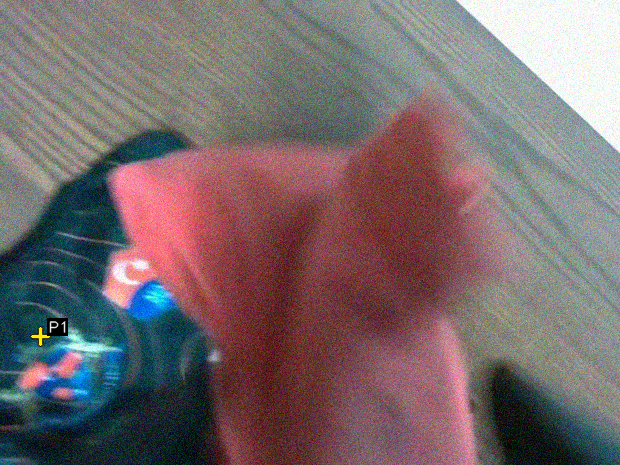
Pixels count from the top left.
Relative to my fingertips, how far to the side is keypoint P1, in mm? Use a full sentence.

The lateral move that lines the hand up with keypoint P1 is 149mm left.

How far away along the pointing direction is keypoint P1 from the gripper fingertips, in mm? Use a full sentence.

For the fingertips to be even with keypoint P1, the arm must advance 86mm.

